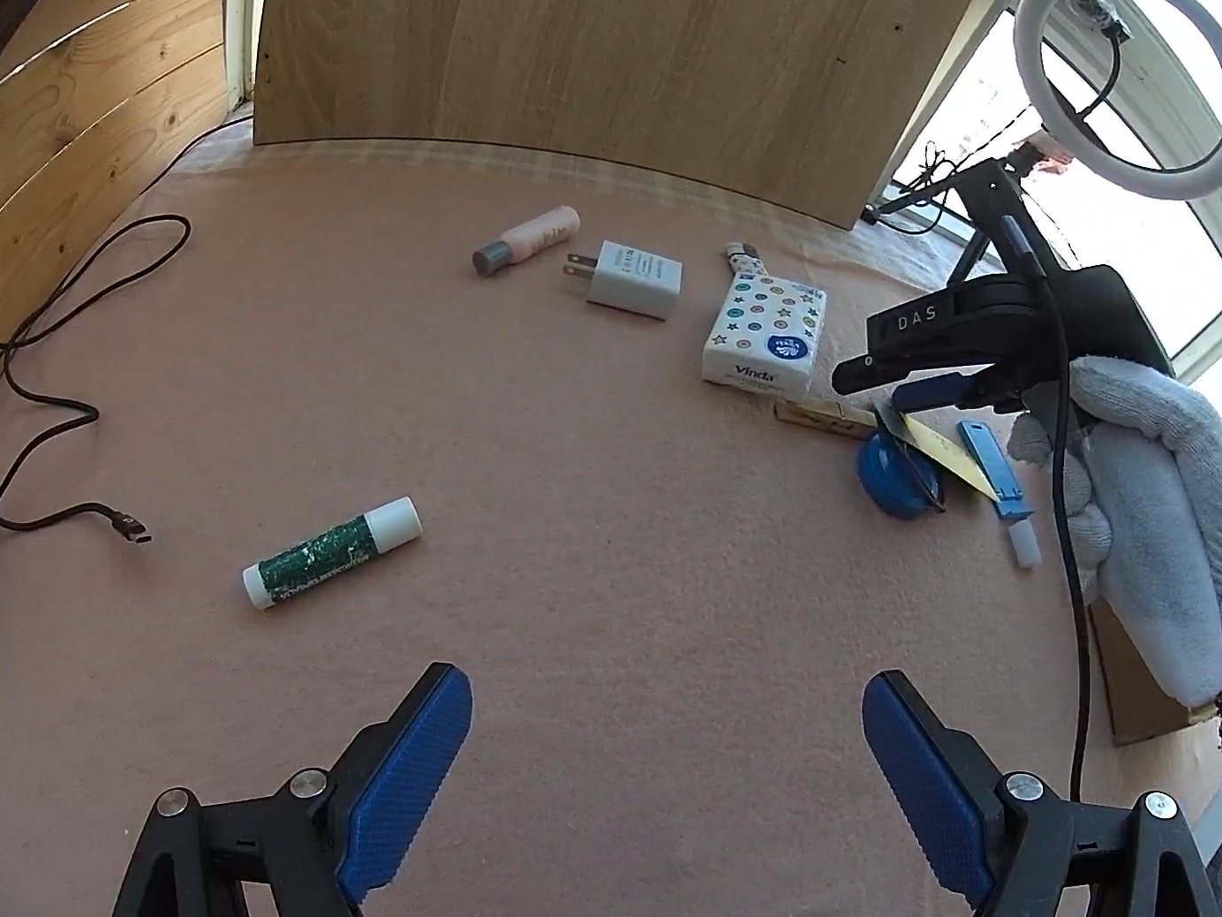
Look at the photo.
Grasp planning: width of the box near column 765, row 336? 5.3 centimetres
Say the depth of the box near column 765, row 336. 25.6 centimetres
